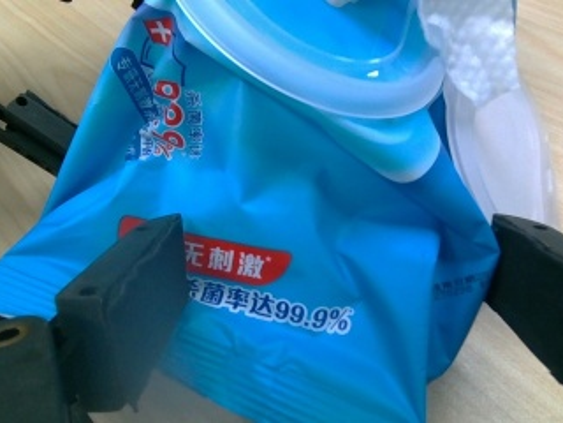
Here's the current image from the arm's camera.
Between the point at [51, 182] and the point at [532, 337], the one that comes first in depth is the point at [532, 337].
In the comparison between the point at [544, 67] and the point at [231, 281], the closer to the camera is the point at [231, 281].
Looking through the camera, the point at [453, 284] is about 9 cm away.
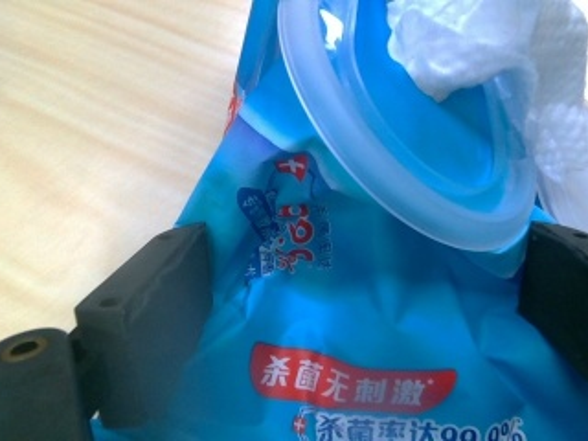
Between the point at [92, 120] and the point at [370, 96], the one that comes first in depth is the point at [370, 96].
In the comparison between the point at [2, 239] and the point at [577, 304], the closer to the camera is the point at [577, 304].
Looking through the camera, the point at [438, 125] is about 8 cm away.
